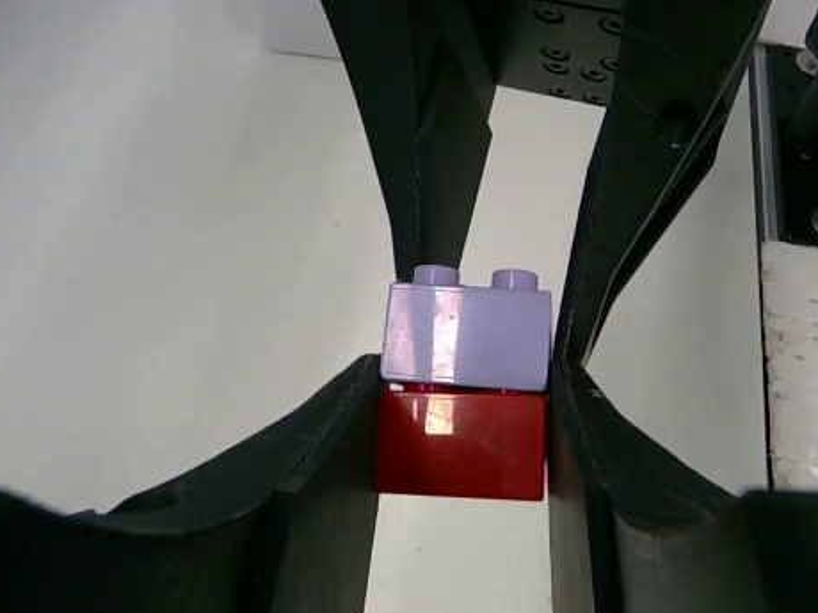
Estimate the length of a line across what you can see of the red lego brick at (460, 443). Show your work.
Physical span ≈ 1.9 cm
Edge pixels: (458, 497), (464, 390)
Apparent span = √((464 - 458)² + (497 - 390)²) = 107 px
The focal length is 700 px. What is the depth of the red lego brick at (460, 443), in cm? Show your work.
Distance from the camera = focal length · physical span / apparent span = 700 · 1.9 / 107 = 12.4 cm
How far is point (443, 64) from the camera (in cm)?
14.5
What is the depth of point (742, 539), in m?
0.040
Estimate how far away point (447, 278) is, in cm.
13.4
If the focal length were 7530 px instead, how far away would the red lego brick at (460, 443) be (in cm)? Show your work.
Distance from the camera = focal length · physical span / apparent span = 7530 · 1.9 / 107 = 133.7 cm
